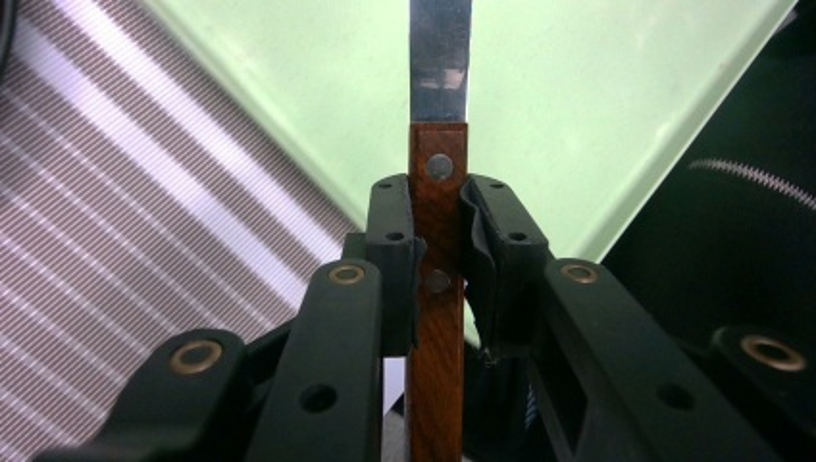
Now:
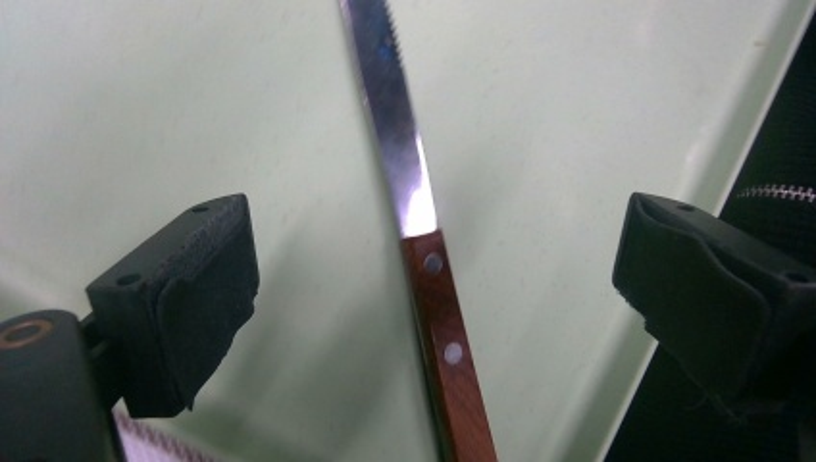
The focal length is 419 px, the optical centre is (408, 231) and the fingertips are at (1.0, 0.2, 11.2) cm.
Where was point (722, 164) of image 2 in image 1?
[679, 140]
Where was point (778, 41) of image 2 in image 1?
[735, 65]
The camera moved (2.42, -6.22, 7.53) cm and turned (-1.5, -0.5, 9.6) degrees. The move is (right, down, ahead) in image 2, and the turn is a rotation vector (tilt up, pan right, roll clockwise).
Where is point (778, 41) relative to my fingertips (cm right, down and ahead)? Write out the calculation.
Match in image 1: (735, 65)
Lens distortion: small
Corrected for the turn = (735, 65) rotated by (1.5, 0.5, -9.6) degrees = (711, -3)
Parallax in x = 711 − 778 = -67 px
Pixels from centre = 711 − 408 = 303 px
Depth = (focal length × move right − pixels from centre × move ahead) / parallax = (419 × 2.42 − 303 × 7.53) / (-67) = (1013.98 − 2281.59) / (-67) = -1267.61 / (-67) = 18.9 cm
Right of the camera = (x − centre x) × depth / focal length = (778 − 408) × 18.9 / 419 = 16.7 cm
Down from the camera = (y − centre y) × depth / focal length = (41 − 231) × 18.9 / 419 = -8.6 cm
Offset = (right, down, depth) − fingertips = (16.7, -8.6, 18.9) − (1.0, 0.2, 11.2) = (15.7, -8.8, 7.7) cm
Between the fingers? no
